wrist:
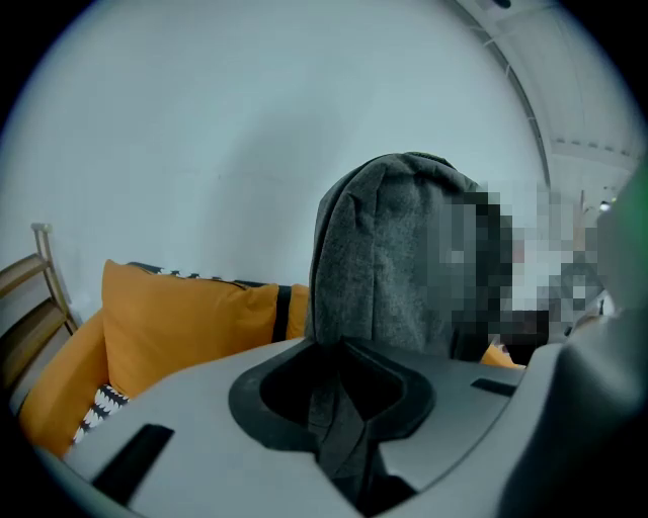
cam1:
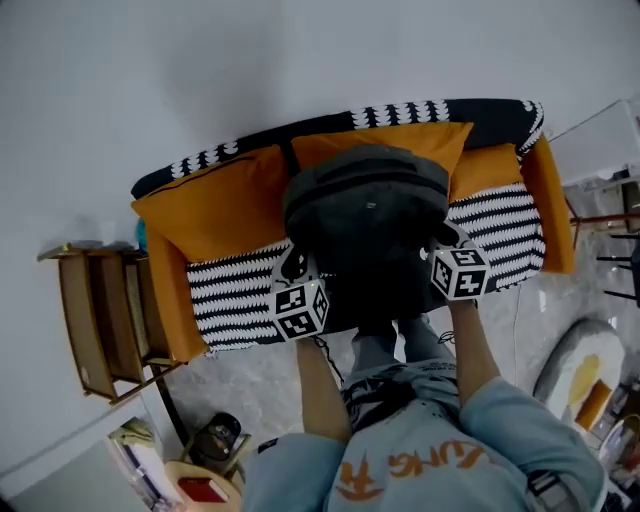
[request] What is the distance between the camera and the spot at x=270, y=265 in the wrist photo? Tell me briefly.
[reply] It's roughly 0.440 metres from the lens.
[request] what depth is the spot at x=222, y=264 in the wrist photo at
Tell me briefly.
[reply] Approximately 0.400 metres.
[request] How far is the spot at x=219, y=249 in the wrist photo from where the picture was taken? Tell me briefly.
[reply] It's 0.383 metres away.
